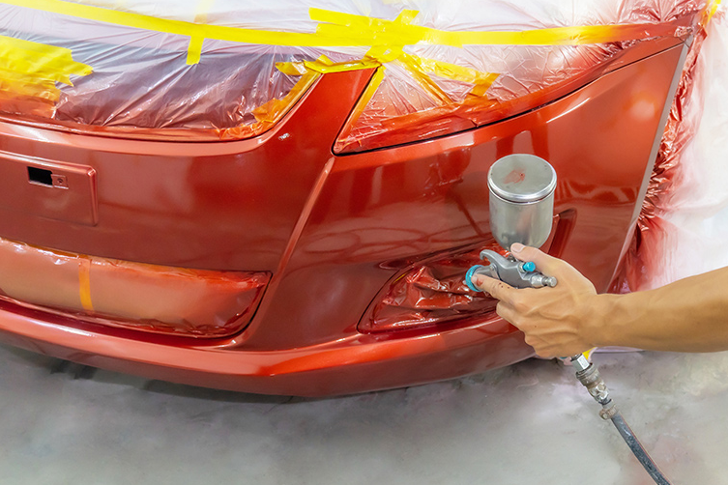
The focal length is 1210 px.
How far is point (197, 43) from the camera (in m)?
1.359
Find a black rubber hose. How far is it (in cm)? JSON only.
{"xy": [648, 461], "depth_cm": 160.2}
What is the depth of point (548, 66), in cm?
140.8
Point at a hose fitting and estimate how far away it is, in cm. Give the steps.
Location: (593, 384)
Edges: (576, 355), (612, 416)
Size in the image = √((612 − 576)² + (416 − 355)²) = 71 px
Actual size ≈ 9.1 cm
Distance from the camera = focal length × actual size ÷ size in the image = 1210 × 9.1 ÷ 71 = 155.1 cm
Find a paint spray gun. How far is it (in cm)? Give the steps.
Location: (517, 218)
Edges: (509, 285), (528, 154)
Size in the image = √((528 − 509)² + (285 − 154)²) = 132 px
Actual size ≈ 14.3 cm
Distance from the camera = focal length × actual size ÷ size in the image = 1210 × 14.3 ÷ 132 = 131.1 cm
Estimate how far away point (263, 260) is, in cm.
139.0
